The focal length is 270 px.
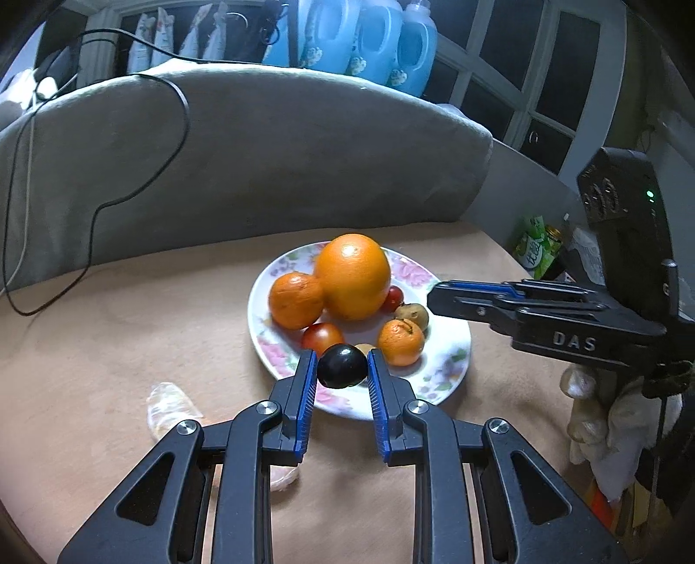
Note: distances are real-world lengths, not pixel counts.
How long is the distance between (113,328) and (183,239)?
12.3cm

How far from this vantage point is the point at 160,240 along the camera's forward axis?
0.762 feet

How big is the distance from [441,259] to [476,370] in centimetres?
16.8

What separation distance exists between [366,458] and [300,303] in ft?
0.371

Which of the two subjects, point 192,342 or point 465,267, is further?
point 465,267

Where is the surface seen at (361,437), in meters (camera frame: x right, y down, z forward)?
(0.013, 0.100, 0.159)

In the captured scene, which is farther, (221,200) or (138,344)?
(221,200)

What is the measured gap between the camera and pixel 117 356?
5.85 inches

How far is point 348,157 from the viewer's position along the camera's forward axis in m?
0.273

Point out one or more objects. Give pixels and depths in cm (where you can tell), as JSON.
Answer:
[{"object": "black cable", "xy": [91, 235]}, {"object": "grey cushioned backrest", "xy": [260, 165], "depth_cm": 23.6}, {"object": "mandarin", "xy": [400, 342], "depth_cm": 18.8}, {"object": "dark plum", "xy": [342, 365], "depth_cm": 11.4}, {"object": "floral plate", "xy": [452, 346], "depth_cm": 20.1}]

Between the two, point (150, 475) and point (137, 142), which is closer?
point (150, 475)

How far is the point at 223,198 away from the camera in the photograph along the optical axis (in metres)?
0.242

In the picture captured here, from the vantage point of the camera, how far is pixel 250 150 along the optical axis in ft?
0.725

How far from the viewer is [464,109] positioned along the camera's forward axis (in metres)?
1.097

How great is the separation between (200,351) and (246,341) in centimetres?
3.8

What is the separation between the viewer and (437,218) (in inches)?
16.15

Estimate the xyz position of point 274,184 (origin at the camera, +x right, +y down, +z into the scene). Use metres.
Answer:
(-0.072, -0.109, 0.260)

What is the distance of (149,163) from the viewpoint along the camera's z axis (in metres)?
0.176
